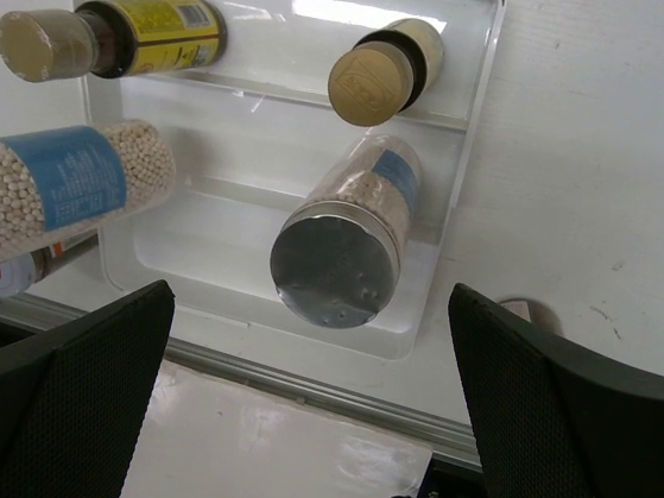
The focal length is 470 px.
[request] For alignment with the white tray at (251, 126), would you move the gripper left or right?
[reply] left
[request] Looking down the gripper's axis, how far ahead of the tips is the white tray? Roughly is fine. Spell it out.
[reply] twenty centimetres
